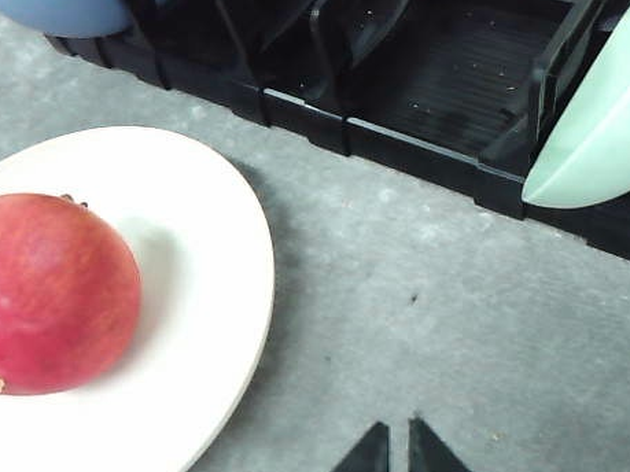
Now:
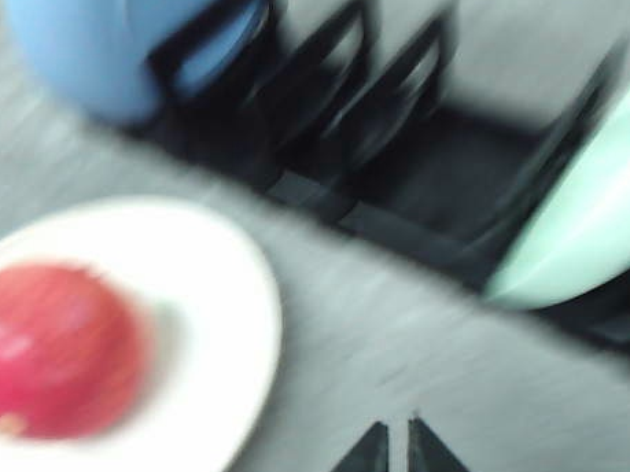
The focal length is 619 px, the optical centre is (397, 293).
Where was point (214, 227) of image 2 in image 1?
[198, 146]
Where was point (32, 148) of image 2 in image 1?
[1, 79]
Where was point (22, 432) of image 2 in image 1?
[1, 391]
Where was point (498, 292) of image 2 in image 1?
[526, 193]
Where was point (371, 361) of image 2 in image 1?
[384, 285]
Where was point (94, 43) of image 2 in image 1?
out of view
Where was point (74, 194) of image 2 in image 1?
[49, 124]
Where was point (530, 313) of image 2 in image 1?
[563, 218]
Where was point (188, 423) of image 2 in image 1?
[189, 366]
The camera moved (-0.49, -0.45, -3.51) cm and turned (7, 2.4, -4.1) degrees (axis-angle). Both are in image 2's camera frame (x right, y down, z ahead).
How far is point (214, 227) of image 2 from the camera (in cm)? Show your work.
Same point in image 1: (198, 146)
Lens distortion: small
Without the rotation = (198, 146) rotated by (-7, -2.4, 4.1) degrees = (182, 208)
Parallax in x = 182 - 214 = -32 px
Pixels from centre = 182 - 397 = -215 px
Depth = (focal length * move right - pixels from centre * move ahead) / parallax = (619 * (-0.49) - (-215) * (-3.51)) / (-32) = (-303.31 - 754.65) / (-32) = -1057.96 / (-32) = 33.1 cm
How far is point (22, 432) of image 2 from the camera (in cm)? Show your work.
Same point in image 1: (1, 391)
Lens distortion: small
Without the rotation = (1, 391) rotated by (-7, -2.4, 4.1) degrees = (-56, 443)
Parallax in x = -56 - 22 = -78 px
Pixels from centre = -56 - 397 = -453 px
Depth = (focal length * move right - pixels from centre * move ahead) / parallax = (619 * (-0.49) - (-453) * (-3.51)) / (-78) = (-303.31 - 1590.03) / (-78) = -1893.34 / (-78) = 24.3 cm
